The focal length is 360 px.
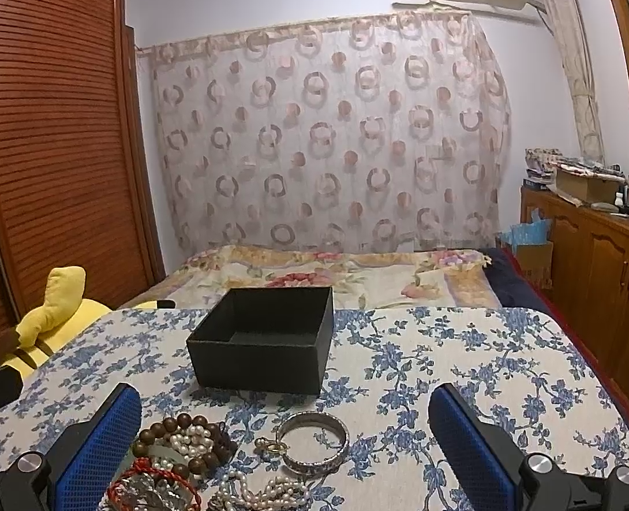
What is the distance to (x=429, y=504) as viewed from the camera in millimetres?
190

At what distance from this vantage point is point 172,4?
76.51 inches

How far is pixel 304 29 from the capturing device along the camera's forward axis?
1925mm

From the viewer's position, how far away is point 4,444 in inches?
8.84

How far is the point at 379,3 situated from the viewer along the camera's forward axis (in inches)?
71.69

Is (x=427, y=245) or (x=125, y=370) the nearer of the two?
(x=125, y=370)

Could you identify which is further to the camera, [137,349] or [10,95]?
[10,95]

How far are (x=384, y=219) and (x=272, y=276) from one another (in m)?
1.04

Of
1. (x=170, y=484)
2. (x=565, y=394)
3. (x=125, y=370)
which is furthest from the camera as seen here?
(x=125, y=370)

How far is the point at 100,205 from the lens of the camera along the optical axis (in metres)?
1.13

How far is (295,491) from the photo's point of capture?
21.3 centimetres

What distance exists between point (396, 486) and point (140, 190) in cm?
150.6

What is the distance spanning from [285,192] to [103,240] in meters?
1.28

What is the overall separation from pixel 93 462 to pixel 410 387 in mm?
300

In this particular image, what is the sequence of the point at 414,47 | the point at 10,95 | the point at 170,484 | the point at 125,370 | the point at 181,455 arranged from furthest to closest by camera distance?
1. the point at 414,47
2. the point at 10,95
3. the point at 125,370
4. the point at 181,455
5. the point at 170,484

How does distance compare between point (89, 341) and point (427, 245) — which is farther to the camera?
point (427, 245)

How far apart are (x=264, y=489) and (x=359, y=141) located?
2.10 metres

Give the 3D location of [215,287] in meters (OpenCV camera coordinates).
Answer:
(-0.372, 0.117, 1.303)

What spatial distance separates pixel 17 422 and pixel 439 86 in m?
2.34

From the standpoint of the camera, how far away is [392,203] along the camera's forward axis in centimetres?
218.2

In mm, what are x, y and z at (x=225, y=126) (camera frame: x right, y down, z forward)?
(-556, -843, 2153)

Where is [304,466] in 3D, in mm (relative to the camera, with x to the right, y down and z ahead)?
(-5, 152, 225)

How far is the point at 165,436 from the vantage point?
0.25 metres
